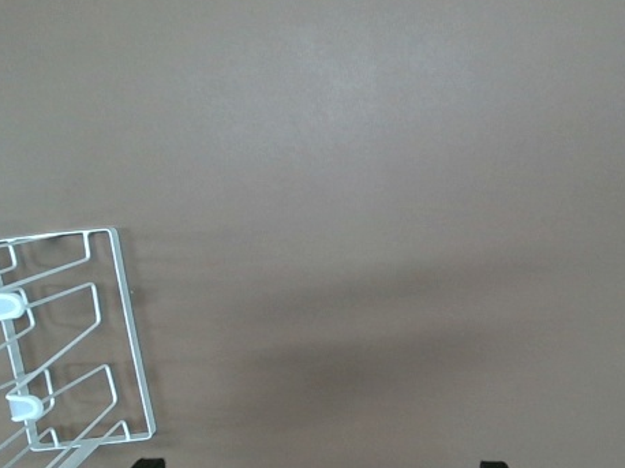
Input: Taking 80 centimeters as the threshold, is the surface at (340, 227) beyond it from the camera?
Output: no
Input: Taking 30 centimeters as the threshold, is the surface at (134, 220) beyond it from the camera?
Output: yes
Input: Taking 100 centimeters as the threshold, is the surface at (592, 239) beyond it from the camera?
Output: no
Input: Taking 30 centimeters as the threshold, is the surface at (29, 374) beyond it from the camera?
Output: yes
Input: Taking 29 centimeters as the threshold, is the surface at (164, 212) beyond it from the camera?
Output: yes
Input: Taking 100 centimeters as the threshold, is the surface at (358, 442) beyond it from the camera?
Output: no
